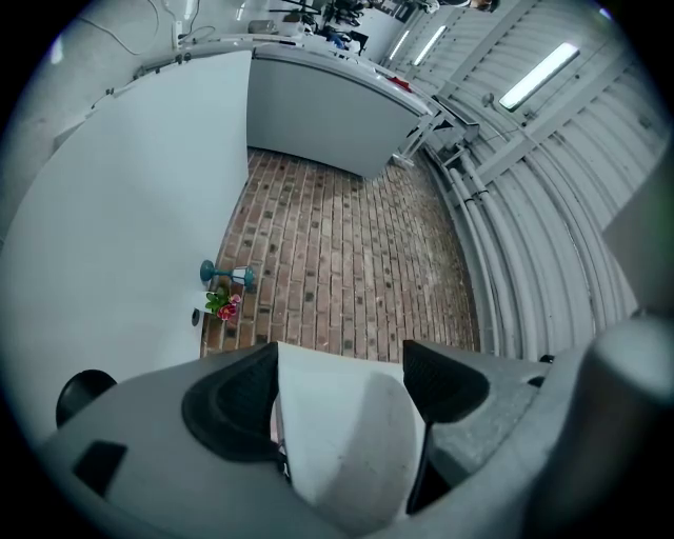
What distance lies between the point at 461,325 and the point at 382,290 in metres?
0.744

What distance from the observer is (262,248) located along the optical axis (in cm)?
64.3

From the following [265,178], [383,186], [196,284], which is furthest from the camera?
[383,186]

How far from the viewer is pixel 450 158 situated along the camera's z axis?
1.435m

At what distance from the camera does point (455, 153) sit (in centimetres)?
138.6

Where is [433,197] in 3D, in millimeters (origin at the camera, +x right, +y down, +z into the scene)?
(948, -697, 1414)

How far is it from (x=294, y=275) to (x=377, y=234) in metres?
0.538

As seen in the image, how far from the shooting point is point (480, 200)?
3.692 feet

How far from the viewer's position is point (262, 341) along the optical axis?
1.719 ft

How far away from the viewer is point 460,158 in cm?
132.6

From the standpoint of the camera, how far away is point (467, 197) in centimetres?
121.6

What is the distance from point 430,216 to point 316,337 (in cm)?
129.9

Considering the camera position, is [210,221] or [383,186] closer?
[210,221]

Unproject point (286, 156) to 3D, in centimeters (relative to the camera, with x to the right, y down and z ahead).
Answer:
(-34.2, -70.9, 88.4)

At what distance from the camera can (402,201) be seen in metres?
1.150

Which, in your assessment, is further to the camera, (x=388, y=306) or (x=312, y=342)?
(x=388, y=306)

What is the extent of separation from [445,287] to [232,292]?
4.098 feet

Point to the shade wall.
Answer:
(342, 447)
